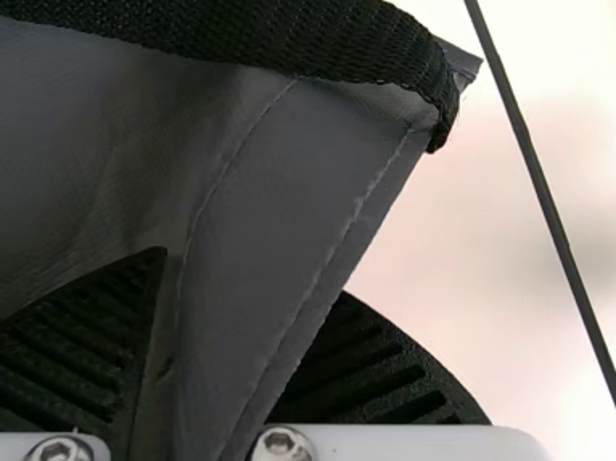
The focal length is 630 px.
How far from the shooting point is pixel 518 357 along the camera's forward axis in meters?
0.474

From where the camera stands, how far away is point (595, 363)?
0.519 m

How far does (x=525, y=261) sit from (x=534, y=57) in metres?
0.206

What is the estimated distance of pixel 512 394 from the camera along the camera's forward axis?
18.13 inches

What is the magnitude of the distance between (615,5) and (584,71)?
0.423 ft

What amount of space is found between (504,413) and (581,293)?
0.141 metres

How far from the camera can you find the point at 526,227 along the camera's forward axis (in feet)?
1.703

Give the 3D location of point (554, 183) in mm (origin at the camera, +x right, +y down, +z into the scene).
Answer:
(208, -40, 554)

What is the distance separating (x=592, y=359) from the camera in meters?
0.517

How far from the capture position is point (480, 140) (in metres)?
0.519

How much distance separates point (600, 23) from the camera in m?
0.674

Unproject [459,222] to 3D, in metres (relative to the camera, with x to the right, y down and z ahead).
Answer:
(0.112, -0.006, 0.480)

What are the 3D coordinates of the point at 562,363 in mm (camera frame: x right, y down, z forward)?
(191, 101, 497)

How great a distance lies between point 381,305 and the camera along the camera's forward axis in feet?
1.376

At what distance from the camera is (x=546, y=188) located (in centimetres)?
54.7

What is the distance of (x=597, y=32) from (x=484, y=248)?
324mm

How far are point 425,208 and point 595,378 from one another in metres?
0.198
